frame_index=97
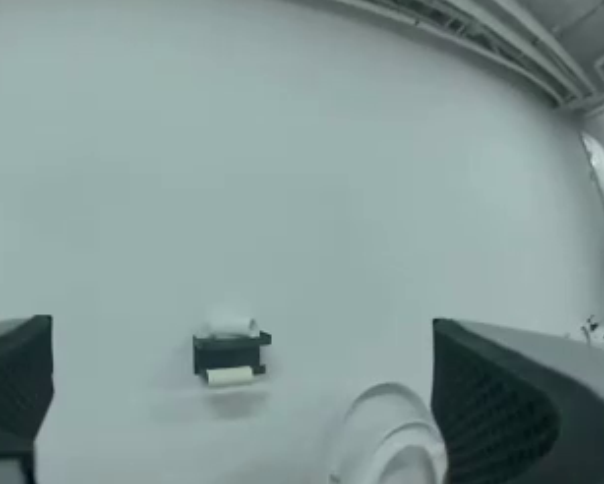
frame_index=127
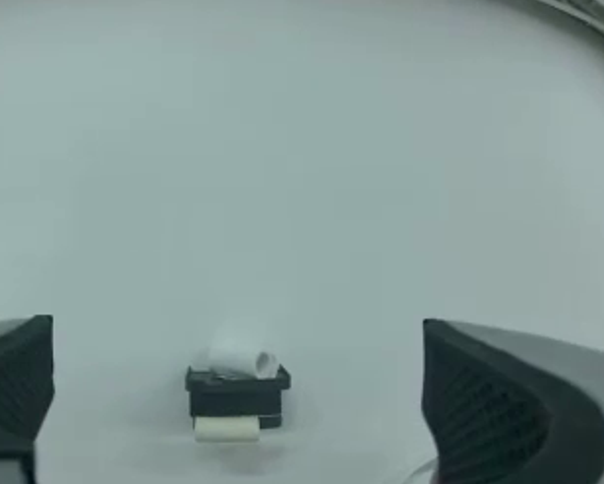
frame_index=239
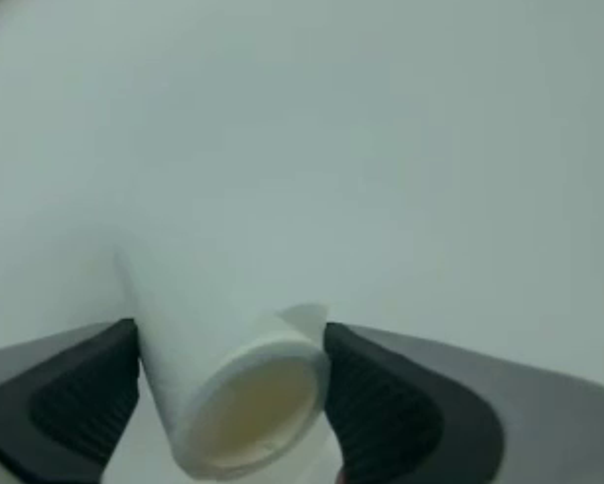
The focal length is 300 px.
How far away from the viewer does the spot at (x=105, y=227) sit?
Approximately 240 mm
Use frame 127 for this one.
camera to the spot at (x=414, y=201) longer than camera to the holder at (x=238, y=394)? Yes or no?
Yes
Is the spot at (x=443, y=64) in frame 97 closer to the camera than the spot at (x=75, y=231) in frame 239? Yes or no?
No
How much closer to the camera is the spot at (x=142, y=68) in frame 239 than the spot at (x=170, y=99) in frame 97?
479 mm
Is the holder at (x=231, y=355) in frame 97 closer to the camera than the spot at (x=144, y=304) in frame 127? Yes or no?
No
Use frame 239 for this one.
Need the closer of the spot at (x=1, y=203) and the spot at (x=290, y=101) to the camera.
The spot at (x=290, y=101)
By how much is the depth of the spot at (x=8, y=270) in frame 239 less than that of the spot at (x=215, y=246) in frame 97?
504 mm
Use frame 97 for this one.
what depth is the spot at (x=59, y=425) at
Approximately 501 mm
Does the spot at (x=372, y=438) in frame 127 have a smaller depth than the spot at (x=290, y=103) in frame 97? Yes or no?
Yes
